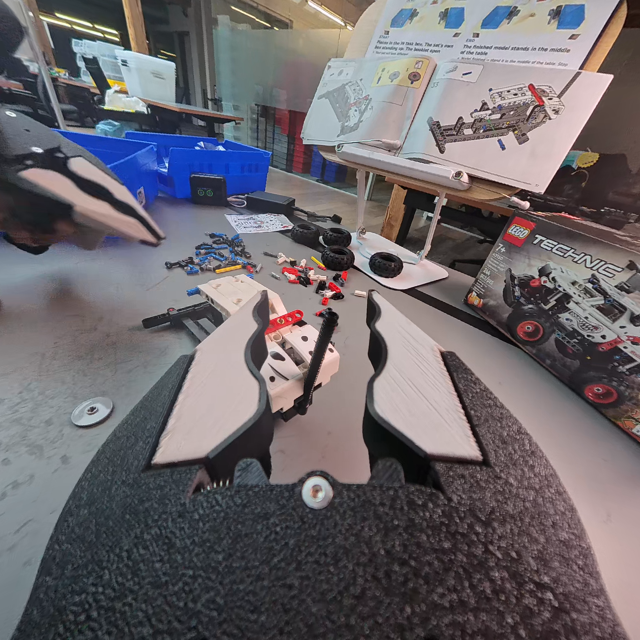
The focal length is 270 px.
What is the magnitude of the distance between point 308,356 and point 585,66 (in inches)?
17.42

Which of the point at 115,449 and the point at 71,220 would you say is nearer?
the point at 115,449

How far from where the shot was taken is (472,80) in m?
0.339

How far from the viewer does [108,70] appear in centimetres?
357.4

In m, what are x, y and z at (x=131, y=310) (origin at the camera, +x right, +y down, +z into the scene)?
(-0.205, -0.010, 0.293)

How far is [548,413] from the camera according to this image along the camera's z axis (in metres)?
0.261

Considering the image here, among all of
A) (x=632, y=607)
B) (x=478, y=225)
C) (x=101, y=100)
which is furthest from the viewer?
(x=101, y=100)

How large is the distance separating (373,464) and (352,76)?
54.3 cm

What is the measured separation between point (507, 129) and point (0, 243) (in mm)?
667

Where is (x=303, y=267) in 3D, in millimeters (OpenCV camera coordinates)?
(-27, -83, 426)

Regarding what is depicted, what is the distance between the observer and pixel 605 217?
1.336 m

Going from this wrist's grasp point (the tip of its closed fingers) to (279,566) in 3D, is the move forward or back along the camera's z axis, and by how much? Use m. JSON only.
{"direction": "back", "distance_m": 0.110}

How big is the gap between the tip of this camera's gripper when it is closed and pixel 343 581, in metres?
0.124

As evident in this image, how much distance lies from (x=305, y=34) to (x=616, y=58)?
3.651 meters

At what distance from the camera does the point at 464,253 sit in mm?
2793

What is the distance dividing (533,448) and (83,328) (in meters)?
0.344

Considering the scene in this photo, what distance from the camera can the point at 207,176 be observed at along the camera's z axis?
1.927 ft

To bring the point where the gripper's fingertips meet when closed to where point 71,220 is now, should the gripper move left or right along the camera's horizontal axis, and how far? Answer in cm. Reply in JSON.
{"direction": "left", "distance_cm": 21.9}

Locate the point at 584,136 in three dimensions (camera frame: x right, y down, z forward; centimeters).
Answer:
(248.2, -171.9, 252.0)

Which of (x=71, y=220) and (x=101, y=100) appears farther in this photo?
(x=101, y=100)

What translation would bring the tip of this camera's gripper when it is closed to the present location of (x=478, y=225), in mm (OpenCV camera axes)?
(937, -546, 1439)

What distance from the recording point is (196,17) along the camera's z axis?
191.47 inches

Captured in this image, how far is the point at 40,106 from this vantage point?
9.665 ft

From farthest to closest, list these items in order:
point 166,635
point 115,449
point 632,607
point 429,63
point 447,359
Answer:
point 429,63 > point 632,607 > point 447,359 > point 115,449 > point 166,635

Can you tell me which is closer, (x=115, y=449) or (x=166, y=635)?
(x=166, y=635)

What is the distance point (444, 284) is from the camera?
46.2 cm

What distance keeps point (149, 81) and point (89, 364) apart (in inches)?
189.69
